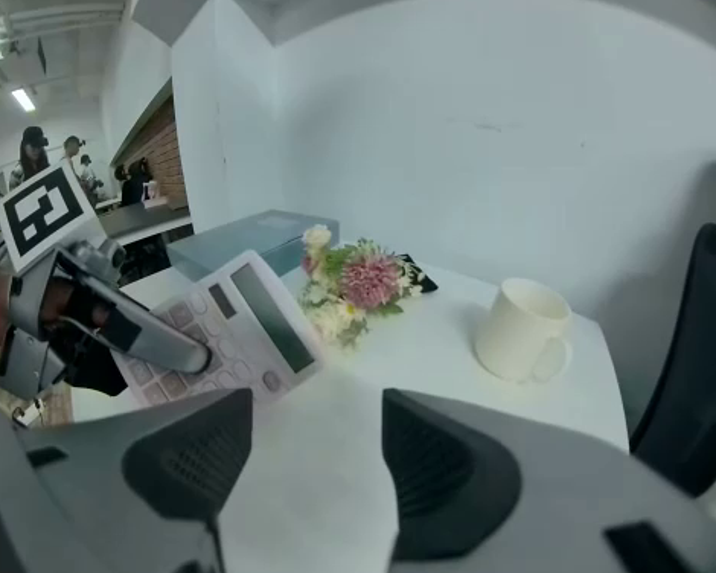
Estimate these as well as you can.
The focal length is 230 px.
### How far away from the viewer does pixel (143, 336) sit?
The depth is 10 cm.

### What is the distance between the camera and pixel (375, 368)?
26 cm.

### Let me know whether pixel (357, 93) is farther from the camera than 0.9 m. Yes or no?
no

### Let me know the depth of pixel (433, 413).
It's about 7 cm away.

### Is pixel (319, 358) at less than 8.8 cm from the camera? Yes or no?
no

